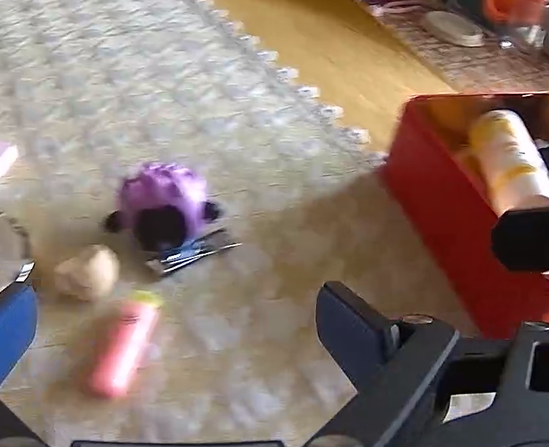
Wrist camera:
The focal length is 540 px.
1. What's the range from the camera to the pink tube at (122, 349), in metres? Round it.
Its depth is about 0.25 metres.
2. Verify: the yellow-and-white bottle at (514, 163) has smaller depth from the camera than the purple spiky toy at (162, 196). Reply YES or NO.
NO.
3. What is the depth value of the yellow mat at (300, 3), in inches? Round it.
It's roughly 24 inches from the lens.
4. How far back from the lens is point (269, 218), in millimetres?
356 millimetres from the camera.
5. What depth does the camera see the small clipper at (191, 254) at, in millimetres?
Roughly 317 millimetres.
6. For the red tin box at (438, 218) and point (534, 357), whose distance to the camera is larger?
I'd go with the red tin box at (438, 218).
